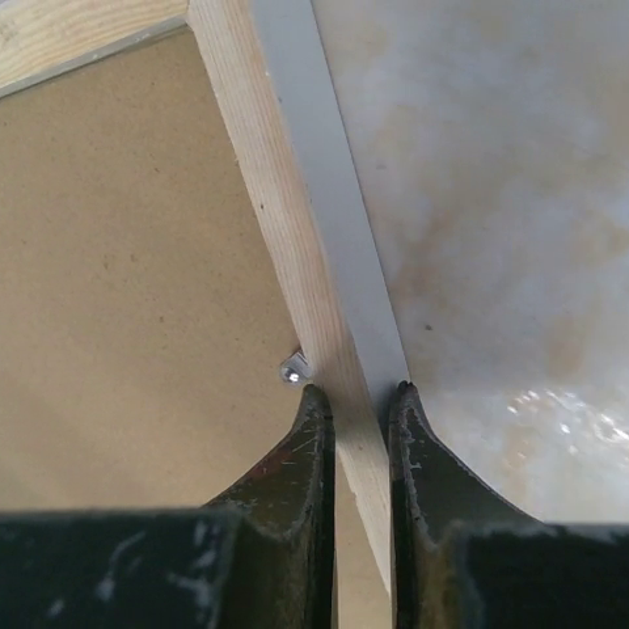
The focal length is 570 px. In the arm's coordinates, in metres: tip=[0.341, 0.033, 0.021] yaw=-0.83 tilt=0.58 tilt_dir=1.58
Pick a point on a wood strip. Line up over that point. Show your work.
Wood strip: at (37, 38)
Spot straight below the gripper: (386, 379)
Gap right in the image ~ -0.095 m
Gap up in the image ~ 0.083 m
Image right, in the arm's axes = (cos(yaw), sin(yaw)) = (cos(-0.83), sin(-0.83)) = (0.675, -0.738)
Image up, in the arm's axes = (-sin(yaw), cos(yaw)) = (0.738, 0.675)
Move = gap right * image right + gap up * image up = -0.095 * (0.675, -0.738) + 0.083 * (0.738, 0.675) = (-0.003, 0.126) m
New position = tip + move = (0.341, 0.033) + (-0.003, 0.126) = (0.338, 0.159) m
Distance to move = sqrt((-0.003)**2 + 0.126**2) = 0.126 m
Lined up before moving (within 0.02 m)? 0.126 >= 0.02, so no
